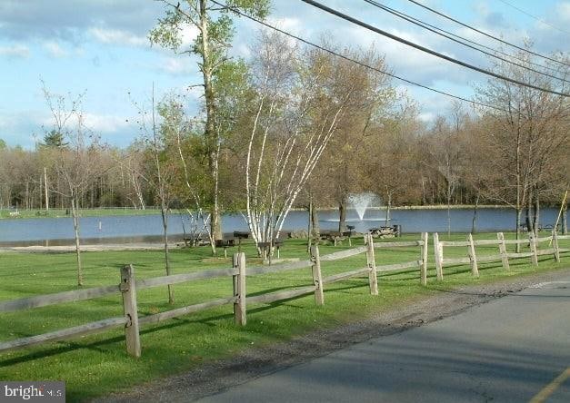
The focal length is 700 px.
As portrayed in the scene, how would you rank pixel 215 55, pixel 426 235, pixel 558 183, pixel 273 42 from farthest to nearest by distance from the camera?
pixel 558 183
pixel 215 55
pixel 273 42
pixel 426 235

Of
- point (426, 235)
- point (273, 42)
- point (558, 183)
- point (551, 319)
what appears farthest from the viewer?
point (558, 183)

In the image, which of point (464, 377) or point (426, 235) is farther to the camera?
point (426, 235)

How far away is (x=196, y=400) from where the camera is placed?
7418 mm

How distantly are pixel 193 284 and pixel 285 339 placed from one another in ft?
27.3

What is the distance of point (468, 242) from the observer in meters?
19.9

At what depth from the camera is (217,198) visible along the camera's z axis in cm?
3247

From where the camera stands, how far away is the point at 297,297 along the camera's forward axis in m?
13.6

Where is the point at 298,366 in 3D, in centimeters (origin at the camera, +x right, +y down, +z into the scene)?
(18, 212, 906)

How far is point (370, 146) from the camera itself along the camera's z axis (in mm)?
47406

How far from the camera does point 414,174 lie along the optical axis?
5575 centimetres

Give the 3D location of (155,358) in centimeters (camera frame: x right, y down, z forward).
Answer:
(-170, 205, 920)

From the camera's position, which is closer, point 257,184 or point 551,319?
point 551,319

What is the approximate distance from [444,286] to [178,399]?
11666 millimetres

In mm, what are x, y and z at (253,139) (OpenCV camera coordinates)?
(-1278, -2502, 28312)

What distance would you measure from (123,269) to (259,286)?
902 centimetres

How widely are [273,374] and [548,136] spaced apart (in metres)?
26.2

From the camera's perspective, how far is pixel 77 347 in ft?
32.0

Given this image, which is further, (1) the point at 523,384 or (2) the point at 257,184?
(2) the point at 257,184

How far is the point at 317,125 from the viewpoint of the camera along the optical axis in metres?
30.8

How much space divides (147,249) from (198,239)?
4170 millimetres

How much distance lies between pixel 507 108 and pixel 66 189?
1947cm

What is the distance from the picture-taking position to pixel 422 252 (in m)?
17.7
